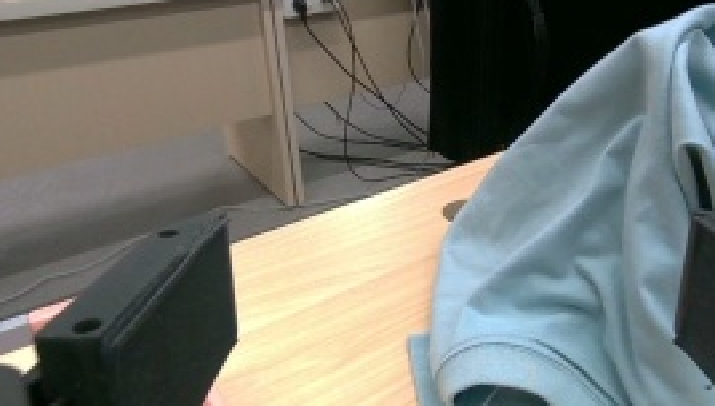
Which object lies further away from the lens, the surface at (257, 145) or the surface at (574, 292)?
the surface at (257, 145)

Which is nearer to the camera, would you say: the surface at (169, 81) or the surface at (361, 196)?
the surface at (169, 81)

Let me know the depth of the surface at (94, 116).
1.51 m

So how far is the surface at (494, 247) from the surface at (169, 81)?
1.36 m

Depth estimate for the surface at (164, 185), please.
2.12 m

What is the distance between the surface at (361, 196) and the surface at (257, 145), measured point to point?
0.40 m

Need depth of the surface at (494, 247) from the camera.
0.39 m

